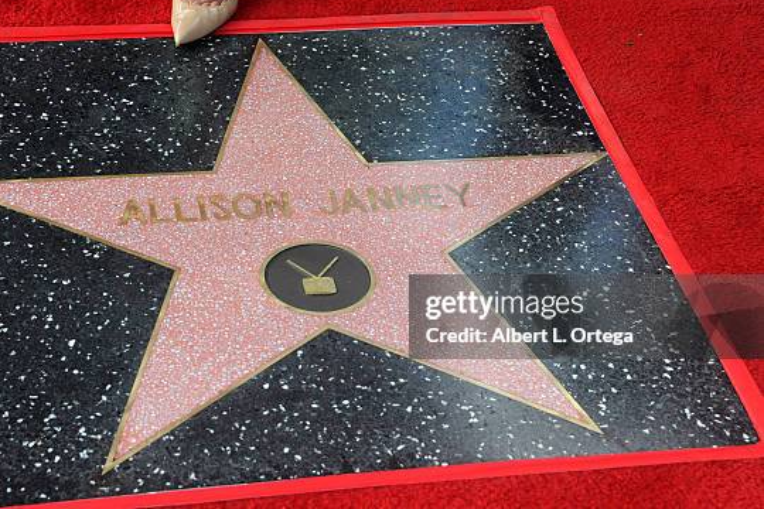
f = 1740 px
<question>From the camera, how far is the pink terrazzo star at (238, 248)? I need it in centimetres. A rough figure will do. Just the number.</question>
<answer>230</answer>
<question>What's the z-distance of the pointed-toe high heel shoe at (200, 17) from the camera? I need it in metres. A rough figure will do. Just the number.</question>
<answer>2.65</answer>
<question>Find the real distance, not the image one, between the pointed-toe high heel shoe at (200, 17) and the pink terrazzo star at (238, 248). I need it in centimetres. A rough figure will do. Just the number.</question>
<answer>50</answer>
